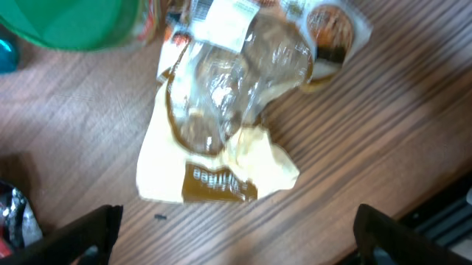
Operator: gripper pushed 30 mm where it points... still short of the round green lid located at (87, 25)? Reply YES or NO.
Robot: YES.
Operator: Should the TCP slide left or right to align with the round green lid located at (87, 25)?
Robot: Left.
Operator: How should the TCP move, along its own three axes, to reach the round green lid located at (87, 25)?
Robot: Left 72 mm; up 69 mm; forward 56 mm.
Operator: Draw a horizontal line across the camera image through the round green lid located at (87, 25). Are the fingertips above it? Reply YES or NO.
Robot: NO.
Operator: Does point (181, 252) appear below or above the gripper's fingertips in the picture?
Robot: Below.
